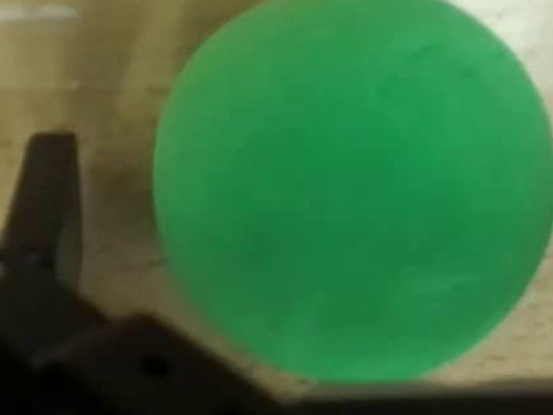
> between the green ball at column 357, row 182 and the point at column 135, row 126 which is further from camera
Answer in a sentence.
When the green ball at column 357, row 182 and the point at column 135, row 126 are compared by camera distance, the farther is the point at column 135, row 126.
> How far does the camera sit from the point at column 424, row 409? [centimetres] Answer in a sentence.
The point at column 424, row 409 is at a depth of 9.4cm.
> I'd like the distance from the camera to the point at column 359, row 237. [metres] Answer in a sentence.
The range from the camera to the point at column 359, row 237 is 0.140m.
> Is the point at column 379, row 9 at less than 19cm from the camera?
yep
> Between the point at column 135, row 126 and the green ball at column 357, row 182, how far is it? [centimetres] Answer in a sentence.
Measured in 3D, the distance from the green ball at column 357, row 182 to the point at column 135, row 126 is 6.0cm.
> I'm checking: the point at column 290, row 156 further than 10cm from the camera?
yep
